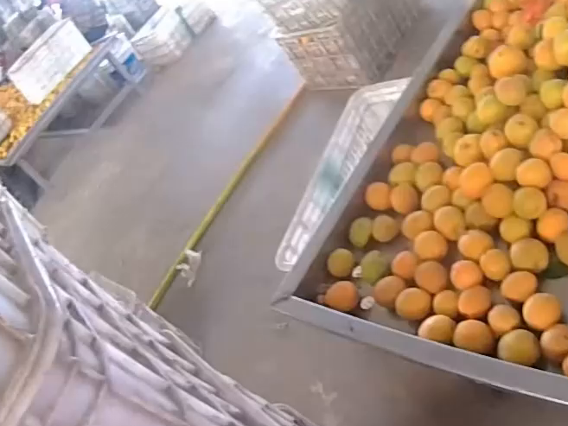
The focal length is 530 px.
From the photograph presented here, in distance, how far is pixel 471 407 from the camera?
0.905 metres

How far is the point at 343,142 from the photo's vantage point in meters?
1.218

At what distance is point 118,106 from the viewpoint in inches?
139.10

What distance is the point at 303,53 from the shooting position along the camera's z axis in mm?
1848

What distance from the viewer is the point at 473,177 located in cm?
64.7

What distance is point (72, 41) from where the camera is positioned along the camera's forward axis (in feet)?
10.124
